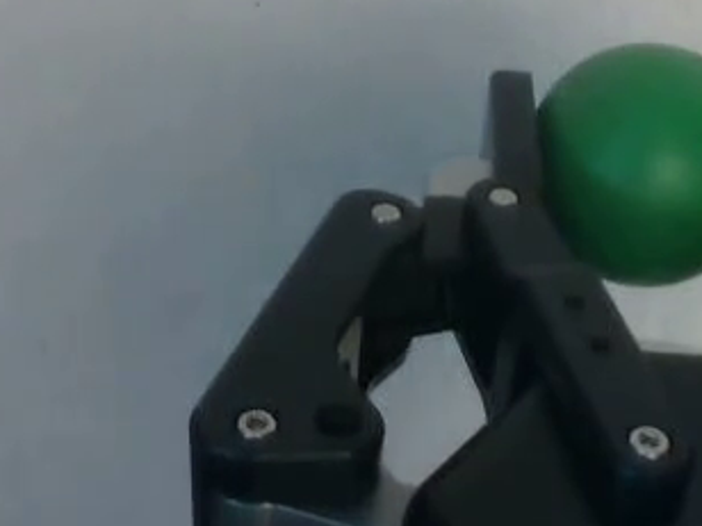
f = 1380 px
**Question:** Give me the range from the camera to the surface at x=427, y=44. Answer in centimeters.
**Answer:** Estimated at 35.2 cm.

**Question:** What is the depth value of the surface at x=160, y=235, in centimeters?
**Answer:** 39.6 cm, roughly.

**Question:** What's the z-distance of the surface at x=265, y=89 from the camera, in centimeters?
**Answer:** Looks like 36.7 cm.

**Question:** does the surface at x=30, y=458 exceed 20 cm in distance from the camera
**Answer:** Yes

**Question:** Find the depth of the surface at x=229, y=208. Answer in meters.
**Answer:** It's roughly 0.388 m from the lens.

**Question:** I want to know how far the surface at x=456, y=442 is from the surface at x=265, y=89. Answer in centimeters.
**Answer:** Approximately 12.5 cm.

